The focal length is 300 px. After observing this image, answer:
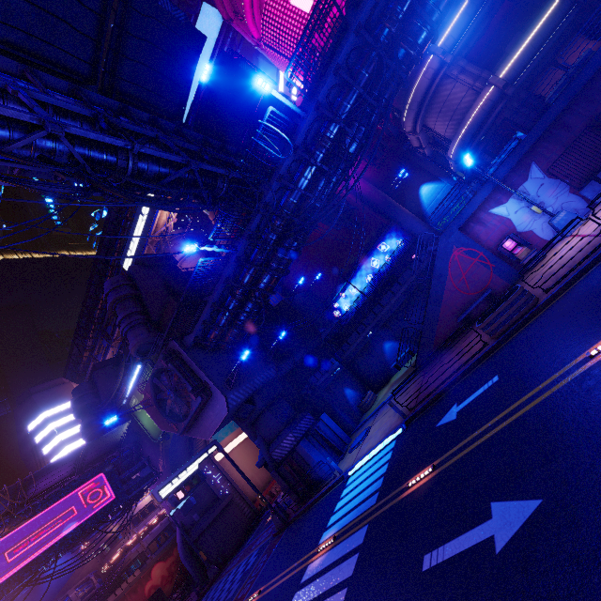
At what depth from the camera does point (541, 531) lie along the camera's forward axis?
4.71m

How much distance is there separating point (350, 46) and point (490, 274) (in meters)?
13.4

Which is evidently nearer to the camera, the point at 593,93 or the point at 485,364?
the point at 485,364

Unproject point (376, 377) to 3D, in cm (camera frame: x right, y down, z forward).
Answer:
(709, 726, 2817)

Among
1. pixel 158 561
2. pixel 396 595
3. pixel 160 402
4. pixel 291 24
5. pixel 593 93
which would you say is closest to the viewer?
pixel 396 595

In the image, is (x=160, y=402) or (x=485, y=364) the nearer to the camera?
(x=485, y=364)

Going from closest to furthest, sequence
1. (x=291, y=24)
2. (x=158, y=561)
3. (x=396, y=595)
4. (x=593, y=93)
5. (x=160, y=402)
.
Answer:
1. (x=396, y=595)
2. (x=593, y=93)
3. (x=160, y=402)
4. (x=291, y=24)
5. (x=158, y=561)

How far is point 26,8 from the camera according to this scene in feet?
32.8

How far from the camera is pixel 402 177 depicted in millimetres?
35875

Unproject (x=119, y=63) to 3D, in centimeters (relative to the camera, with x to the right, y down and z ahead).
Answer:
(-754, -989, 1253)

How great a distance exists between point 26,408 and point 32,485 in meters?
37.8

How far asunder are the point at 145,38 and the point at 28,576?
36048 millimetres

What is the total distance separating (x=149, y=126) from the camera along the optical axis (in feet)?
46.5

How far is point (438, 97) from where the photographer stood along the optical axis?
22.2 m

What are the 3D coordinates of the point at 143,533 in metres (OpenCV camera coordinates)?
(-23.85, 35.38, 45.56)

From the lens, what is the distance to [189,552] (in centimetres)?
3078

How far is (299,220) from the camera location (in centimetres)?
1661

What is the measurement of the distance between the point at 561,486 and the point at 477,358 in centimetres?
805

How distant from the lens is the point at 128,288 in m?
28.1

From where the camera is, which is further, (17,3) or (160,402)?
(160,402)

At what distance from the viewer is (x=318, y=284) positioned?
37.1 metres

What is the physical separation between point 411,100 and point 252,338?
896 inches

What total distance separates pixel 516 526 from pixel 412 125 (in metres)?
27.3
